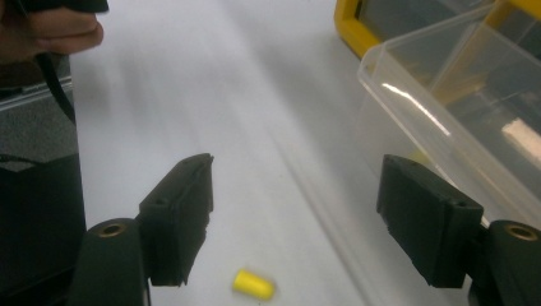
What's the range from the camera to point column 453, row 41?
The camera is separated from point column 453, row 41 by 16.0 cm.
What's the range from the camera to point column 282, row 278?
The camera is separated from point column 282, row 278 by 17.7 cm.
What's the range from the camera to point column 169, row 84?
The camera is separated from point column 169, row 84 by 26.7 cm.
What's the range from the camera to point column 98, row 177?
The camera is separated from point column 98, row 177 by 21.4 cm.
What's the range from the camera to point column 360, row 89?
The camera is separated from point column 360, row 89 by 26.3 cm.
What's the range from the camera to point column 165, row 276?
The camera is separated from point column 165, row 276 by 7.0 cm.
